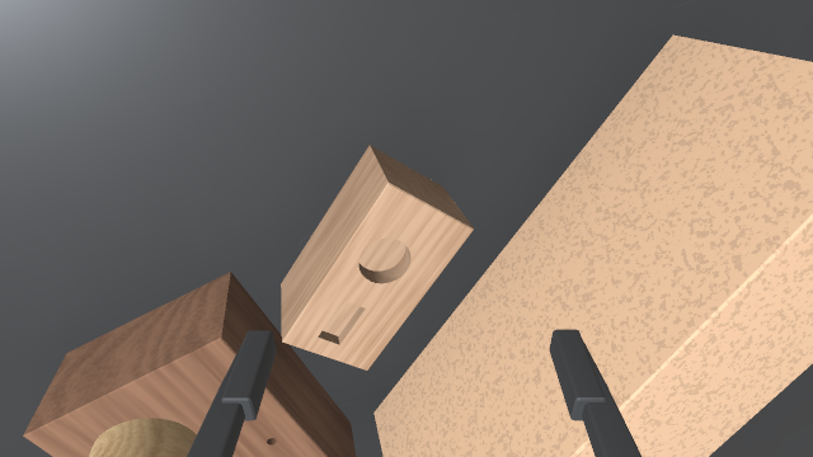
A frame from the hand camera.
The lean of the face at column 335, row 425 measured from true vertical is 0°.
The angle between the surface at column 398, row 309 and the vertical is 90°.
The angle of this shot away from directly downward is 31°.
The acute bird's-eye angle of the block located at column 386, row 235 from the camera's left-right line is 56°.
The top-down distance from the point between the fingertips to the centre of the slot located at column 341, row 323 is 0.036 m.
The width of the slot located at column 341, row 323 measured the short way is 0.010 m.
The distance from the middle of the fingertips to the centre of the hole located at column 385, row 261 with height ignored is 0.005 m.
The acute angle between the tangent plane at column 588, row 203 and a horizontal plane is 90°.
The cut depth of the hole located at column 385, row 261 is 0.009 m.
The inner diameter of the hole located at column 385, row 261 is 0.020 m.
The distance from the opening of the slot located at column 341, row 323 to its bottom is 0.005 m.
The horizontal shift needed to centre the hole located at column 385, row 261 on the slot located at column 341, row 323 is 0.032 m.
